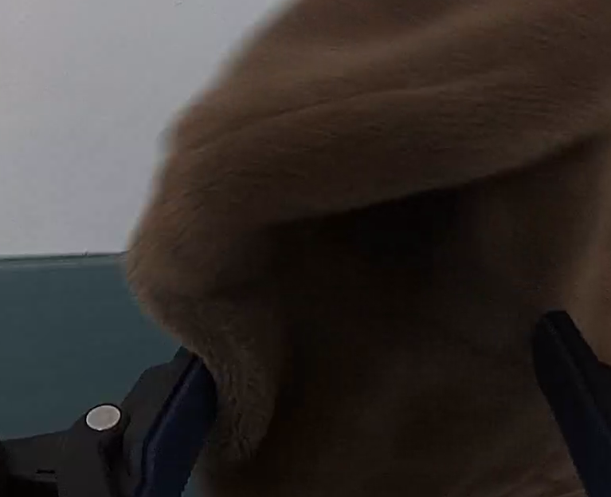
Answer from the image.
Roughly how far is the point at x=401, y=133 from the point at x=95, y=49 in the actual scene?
724 millimeters.

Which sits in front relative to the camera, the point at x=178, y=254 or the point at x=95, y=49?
The point at x=178, y=254.

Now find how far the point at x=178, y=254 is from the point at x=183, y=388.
27 millimeters.

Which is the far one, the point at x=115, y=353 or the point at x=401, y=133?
The point at x=115, y=353.

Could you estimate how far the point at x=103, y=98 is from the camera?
702 millimeters.

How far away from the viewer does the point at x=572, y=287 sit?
102 millimeters.

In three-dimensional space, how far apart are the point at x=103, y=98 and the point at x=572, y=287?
751 millimeters.

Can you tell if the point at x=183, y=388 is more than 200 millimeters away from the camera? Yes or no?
No.

